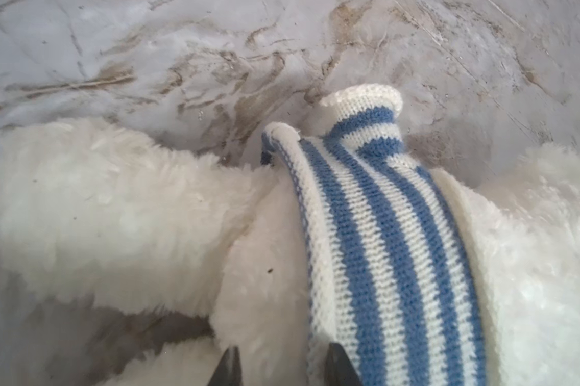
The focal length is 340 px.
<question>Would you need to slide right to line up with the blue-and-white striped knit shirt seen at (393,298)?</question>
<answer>yes</answer>
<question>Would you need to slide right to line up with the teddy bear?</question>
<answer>yes</answer>
